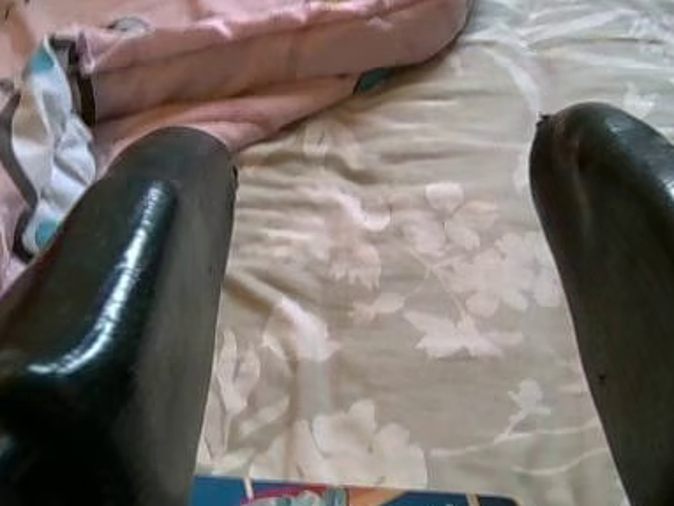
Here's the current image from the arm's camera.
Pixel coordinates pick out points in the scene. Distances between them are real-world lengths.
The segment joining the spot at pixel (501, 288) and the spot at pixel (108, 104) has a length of 326 millimeters.
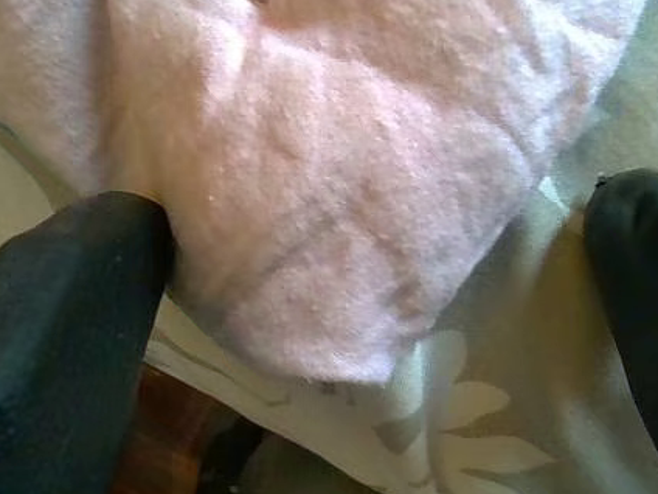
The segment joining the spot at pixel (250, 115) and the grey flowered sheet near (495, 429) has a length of 78 millimeters.
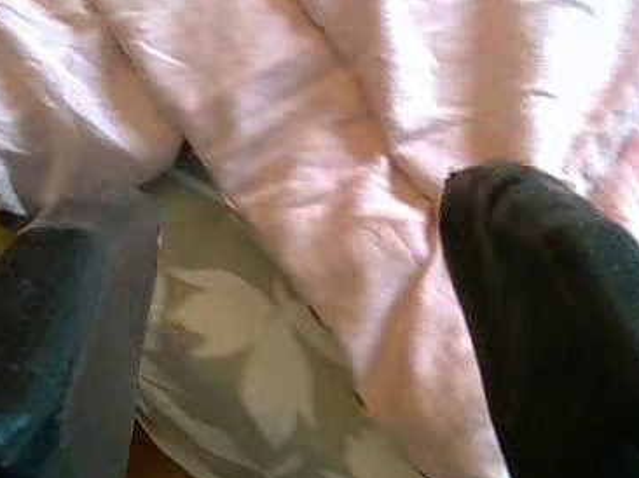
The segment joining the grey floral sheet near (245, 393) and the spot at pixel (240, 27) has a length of 127 millimeters.
